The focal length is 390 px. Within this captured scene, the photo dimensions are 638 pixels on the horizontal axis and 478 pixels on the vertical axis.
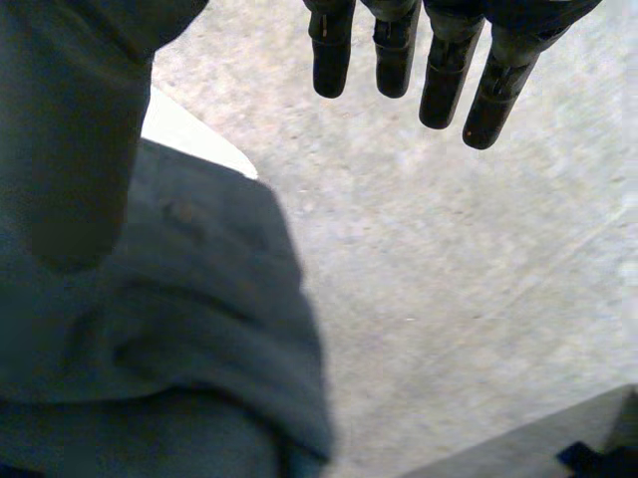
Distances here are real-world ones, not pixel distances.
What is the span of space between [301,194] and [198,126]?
0.180 meters

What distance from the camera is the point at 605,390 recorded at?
900 mm

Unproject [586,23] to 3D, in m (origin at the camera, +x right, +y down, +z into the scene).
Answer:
(0.361, -0.283, 0.518)

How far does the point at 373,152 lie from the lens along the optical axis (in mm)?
589

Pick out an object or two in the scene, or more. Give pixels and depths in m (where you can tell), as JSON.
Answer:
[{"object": "dark garment", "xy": [180, 330]}, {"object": "grey floor", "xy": [449, 280], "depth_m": 0.714}]

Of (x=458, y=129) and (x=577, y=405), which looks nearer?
(x=458, y=129)

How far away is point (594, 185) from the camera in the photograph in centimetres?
63.7

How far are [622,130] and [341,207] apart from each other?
44.5cm

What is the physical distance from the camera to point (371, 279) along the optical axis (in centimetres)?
70.2

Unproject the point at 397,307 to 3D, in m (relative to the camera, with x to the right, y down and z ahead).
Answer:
(0.153, 0.134, 0.738)

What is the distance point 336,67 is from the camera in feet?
0.470

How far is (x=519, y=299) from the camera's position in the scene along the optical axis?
74.7 cm

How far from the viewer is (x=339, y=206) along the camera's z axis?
62.8 cm

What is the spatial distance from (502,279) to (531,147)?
24.8cm

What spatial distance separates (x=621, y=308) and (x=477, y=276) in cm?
32.9

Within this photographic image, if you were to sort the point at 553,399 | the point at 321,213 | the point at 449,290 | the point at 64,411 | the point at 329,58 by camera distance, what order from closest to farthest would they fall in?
the point at 64,411, the point at 329,58, the point at 321,213, the point at 449,290, the point at 553,399

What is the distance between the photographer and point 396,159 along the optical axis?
0.596 m

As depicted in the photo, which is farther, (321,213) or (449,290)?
(449,290)
